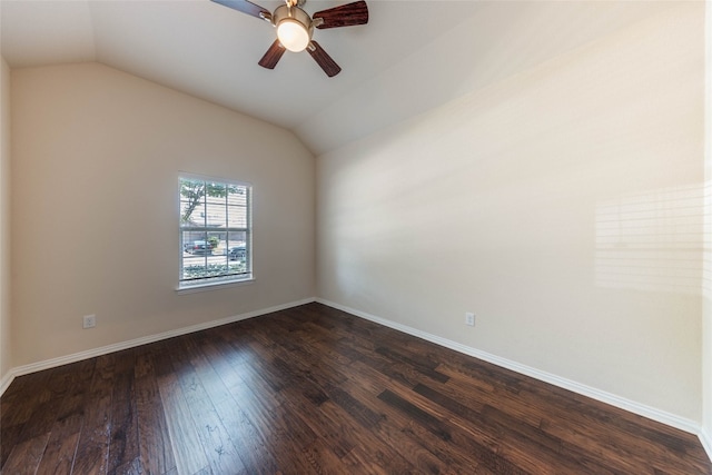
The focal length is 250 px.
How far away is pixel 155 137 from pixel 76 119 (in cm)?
59

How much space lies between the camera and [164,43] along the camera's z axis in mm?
2262

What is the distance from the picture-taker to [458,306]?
8.52 feet

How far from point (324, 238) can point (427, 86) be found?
8.71 ft

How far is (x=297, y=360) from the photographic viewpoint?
2.38 m

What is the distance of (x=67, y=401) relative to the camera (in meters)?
1.81

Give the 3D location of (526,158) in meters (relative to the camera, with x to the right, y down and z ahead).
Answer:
(1.49, -0.69, 2.16)

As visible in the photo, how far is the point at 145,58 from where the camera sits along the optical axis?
2424mm

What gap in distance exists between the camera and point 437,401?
5.96ft

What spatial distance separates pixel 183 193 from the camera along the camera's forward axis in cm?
304

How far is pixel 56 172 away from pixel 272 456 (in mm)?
3065

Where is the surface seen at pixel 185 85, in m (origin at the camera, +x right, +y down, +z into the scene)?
(-1.95, -1.74, 2.83)

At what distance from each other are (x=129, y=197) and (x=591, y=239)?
14.1ft

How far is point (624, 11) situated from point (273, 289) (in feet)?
14.5

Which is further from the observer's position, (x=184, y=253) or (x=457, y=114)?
(x=184, y=253)

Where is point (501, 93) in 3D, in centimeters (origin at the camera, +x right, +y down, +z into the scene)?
(134, -132, 228)

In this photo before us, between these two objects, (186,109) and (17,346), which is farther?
(186,109)

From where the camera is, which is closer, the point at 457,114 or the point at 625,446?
the point at 625,446

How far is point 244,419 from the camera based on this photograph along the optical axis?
5.38 ft

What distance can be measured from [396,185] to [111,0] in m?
2.90

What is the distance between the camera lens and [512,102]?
2.22 metres

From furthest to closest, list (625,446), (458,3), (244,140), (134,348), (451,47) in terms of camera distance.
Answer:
(244,140)
(134,348)
(451,47)
(458,3)
(625,446)

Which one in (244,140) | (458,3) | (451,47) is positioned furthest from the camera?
(244,140)
